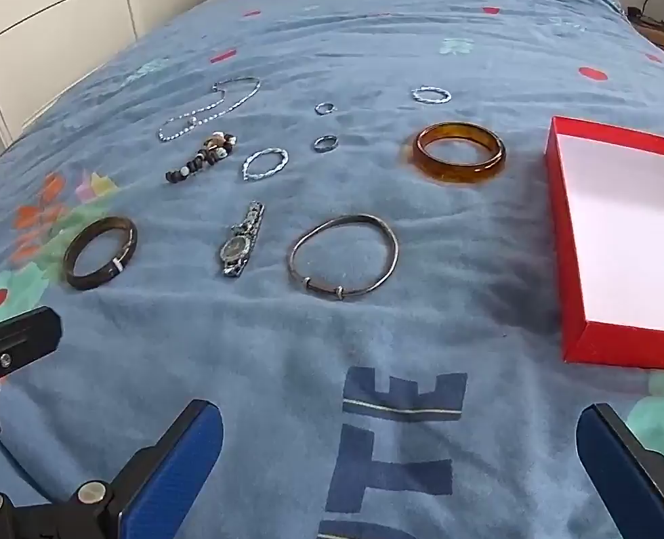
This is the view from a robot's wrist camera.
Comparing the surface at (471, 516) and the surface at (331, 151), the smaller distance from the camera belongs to the surface at (471, 516).
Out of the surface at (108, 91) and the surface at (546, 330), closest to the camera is the surface at (546, 330).
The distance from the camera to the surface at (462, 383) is 194 millimetres.
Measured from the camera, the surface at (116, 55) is 901 millimetres away.
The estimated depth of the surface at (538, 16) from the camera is 701 millimetres.
